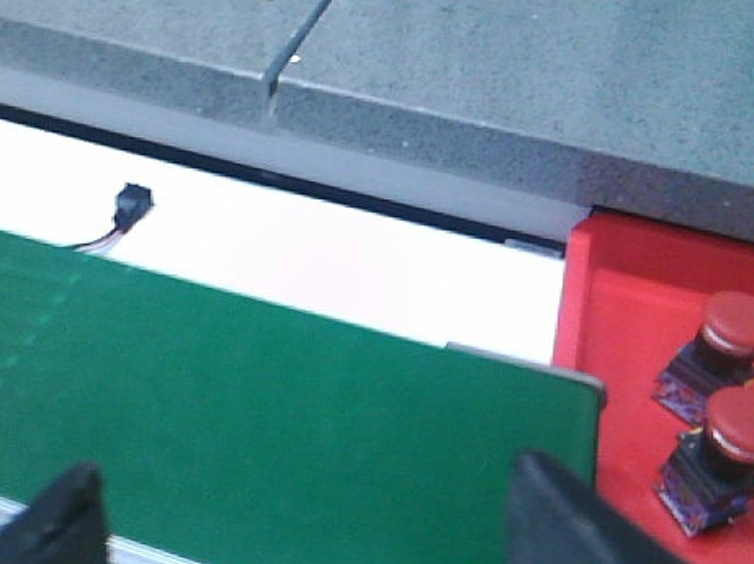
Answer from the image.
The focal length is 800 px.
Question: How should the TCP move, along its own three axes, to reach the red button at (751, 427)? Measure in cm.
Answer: 19.7cm to the right / 11.1cm down / 22.4cm forward

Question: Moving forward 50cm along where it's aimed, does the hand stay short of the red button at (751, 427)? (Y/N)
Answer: N

